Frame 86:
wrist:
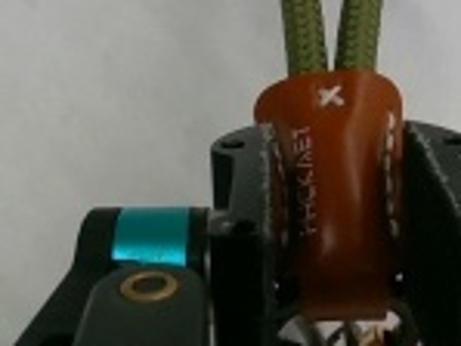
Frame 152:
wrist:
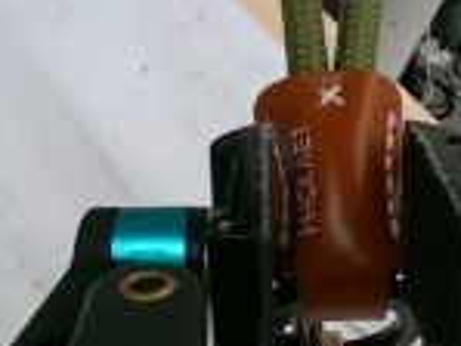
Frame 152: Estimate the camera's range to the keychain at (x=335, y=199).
I'd say 10.7 centimetres.

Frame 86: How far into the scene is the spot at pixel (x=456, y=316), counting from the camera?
Roughly 8.4 centimetres.

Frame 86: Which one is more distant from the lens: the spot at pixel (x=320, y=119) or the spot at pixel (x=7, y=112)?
That's the spot at pixel (x=7, y=112).

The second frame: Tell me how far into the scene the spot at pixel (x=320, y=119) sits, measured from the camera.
About 11.3 centimetres from the camera.

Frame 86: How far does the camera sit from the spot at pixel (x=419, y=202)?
It's roughly 10.0 centimetres from the lens.

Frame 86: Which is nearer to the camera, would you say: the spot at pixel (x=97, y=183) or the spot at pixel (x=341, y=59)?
the spot at pixel (x=341, y=59)

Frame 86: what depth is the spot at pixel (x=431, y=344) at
Close to 9.4 centimetres.

